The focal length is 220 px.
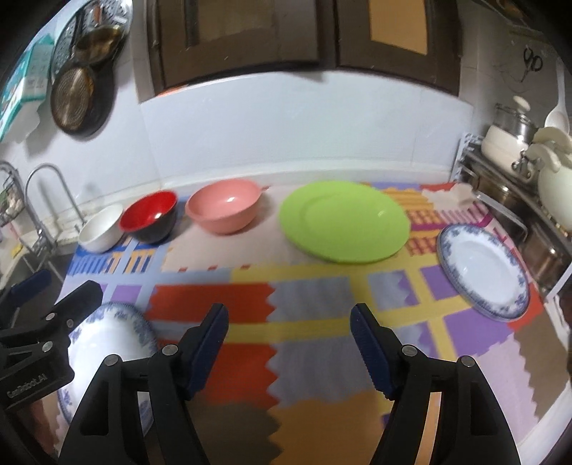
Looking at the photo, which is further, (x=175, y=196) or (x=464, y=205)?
(x=464, y=205)

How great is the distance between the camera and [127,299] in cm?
25.8

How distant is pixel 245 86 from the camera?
31.3 cm

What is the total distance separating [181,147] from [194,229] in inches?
7.09

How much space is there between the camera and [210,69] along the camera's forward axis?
0.973 feet

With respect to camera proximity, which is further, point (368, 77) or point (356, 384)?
point (368, 77)

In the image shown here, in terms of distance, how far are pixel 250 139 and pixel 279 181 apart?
0.344 ft

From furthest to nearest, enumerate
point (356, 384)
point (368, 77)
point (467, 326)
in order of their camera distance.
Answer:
point (368, 77) > point (467, 326) > point (356, 384)

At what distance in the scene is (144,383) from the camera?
0.06 meters

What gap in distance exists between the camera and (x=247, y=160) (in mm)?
418

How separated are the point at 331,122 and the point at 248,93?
16.5cm

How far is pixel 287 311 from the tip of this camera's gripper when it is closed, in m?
0.12

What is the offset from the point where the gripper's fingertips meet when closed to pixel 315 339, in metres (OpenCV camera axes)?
(0.027, 0.063, 0.090)

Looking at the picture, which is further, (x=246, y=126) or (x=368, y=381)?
(x=246, y=126)

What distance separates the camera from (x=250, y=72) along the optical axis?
302 mm

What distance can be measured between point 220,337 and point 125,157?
1.621ft

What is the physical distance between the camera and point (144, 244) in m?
0.35

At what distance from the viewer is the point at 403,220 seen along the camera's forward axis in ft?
1.08

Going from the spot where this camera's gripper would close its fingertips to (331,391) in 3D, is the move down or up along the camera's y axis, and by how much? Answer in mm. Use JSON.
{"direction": "down", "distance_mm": 102}

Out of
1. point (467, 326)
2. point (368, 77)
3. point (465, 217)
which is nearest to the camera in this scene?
point (467, 326)

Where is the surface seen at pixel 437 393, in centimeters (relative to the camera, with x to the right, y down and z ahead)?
(15.5, 15.5, 15.2)

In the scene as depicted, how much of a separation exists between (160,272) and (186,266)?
0.05 m

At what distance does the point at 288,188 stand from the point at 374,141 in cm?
21.0

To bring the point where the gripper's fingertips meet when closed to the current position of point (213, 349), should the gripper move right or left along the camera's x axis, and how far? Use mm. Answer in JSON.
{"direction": "left", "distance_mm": 35}

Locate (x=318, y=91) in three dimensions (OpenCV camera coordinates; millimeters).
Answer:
(53, -283, 328)

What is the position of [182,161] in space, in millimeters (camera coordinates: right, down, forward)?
(-226, -178, 399)

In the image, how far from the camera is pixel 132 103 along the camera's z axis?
0.29 meters
